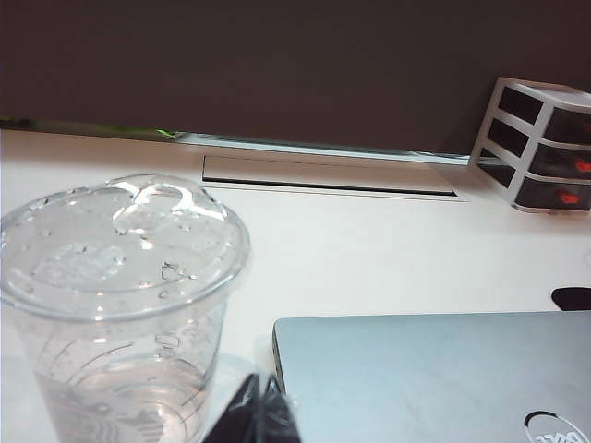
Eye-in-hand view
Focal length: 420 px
Question: So is the laptop at x=434, y=375 left of the fingers, or right of them?
Answer: Right, judging by the image.

Question: Along the viewing direction, how far away is the laptop at x=434, y=375?
Answer: It's 0.289 m away.

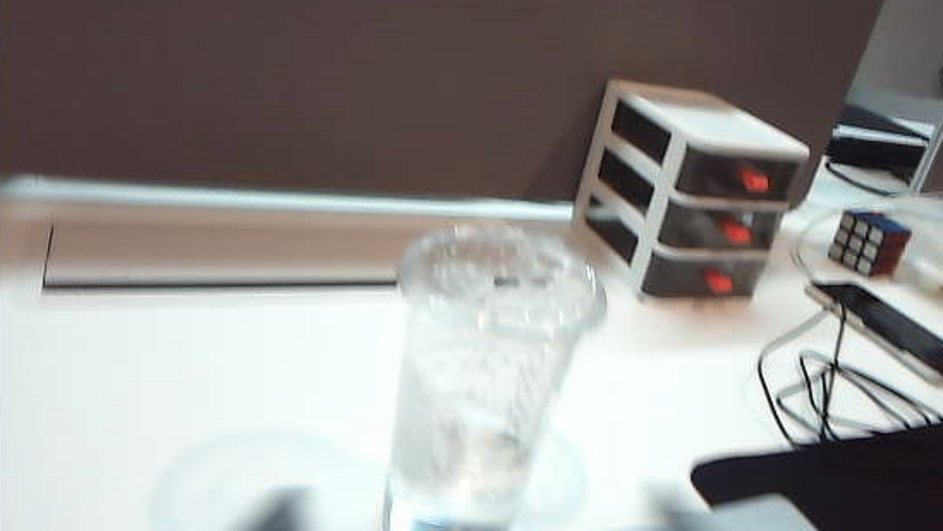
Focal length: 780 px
Question: Along the viewing direction, how far away is the cup at x=490, y=390?
Answer: It's 0.333 m away.

